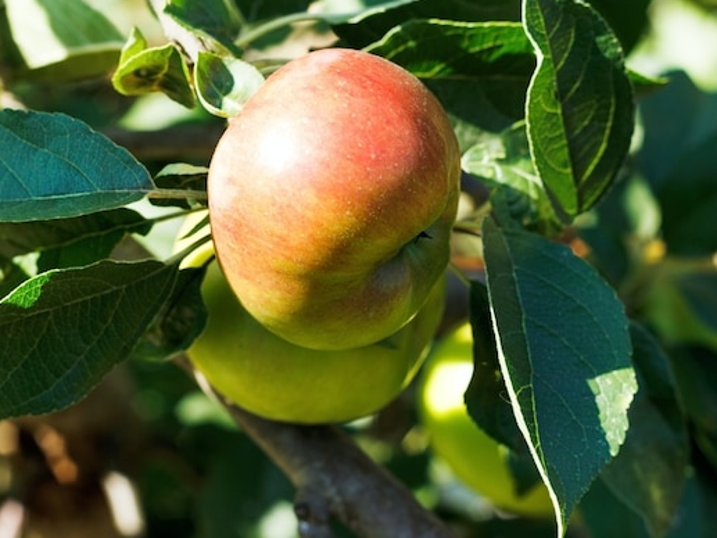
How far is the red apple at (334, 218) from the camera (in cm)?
60.5
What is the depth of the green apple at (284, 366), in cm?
70.1
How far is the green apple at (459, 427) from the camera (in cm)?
86.0
